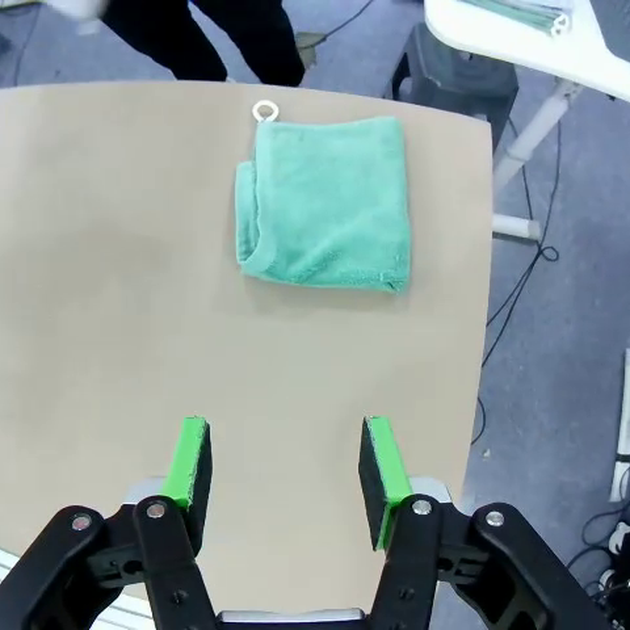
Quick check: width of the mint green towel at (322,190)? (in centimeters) about 17.5 cm
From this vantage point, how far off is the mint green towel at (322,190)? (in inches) about 18.7 in
